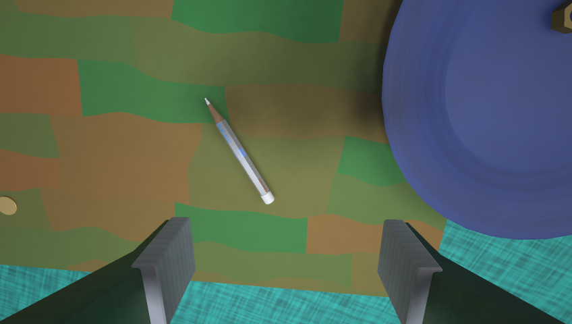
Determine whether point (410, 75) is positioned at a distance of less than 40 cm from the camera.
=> Yes.
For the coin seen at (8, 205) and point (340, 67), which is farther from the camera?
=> The coin seen at (8, 205).
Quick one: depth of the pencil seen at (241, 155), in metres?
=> 0.219 m.
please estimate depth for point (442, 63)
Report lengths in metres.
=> 0.199 m.
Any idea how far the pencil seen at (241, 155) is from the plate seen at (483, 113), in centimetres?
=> 19.6 cm.
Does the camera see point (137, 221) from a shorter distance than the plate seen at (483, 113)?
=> No.
